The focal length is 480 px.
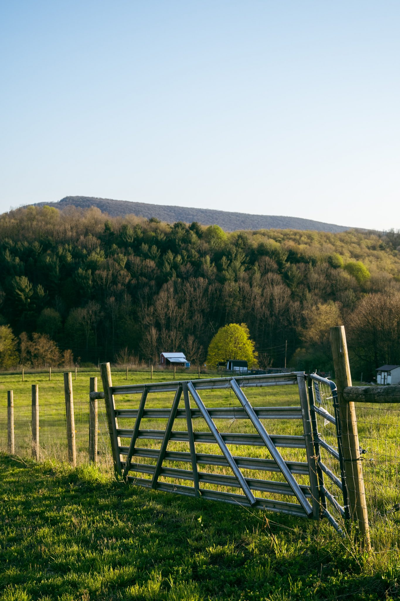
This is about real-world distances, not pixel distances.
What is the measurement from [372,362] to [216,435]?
48.4m

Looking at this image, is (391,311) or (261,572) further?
(391,311)

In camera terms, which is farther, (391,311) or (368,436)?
(391,311)

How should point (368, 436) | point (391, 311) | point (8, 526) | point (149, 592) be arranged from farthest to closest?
1. point (391, 311)
2. point (368, 436)
3. point (8, 526)
4. point (149, 592)

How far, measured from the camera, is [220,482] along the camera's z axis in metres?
6.30

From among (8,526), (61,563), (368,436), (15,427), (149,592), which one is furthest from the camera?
(15,427)

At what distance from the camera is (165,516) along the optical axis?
239 inches

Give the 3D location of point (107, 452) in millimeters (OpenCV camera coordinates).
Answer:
(-1938, 3169, 9922)

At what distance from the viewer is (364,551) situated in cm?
421

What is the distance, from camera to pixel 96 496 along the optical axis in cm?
729

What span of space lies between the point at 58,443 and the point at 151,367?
36.2 metres

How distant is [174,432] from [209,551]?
248 cm

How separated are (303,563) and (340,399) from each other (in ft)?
4.95

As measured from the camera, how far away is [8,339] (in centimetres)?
6619

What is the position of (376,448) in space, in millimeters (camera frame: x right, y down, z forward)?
(2967, 2486, 8000)

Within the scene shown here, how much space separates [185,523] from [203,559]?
3.44 ft

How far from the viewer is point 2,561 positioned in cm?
519

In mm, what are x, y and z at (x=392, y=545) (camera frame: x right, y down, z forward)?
(1763, 2245, 4355)

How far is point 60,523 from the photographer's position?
20.4 feet

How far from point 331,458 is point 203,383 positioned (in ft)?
7.65

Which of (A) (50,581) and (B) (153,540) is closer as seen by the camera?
(A) (50,581)

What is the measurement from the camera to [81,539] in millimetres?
5520

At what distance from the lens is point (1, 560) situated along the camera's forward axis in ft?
17.2
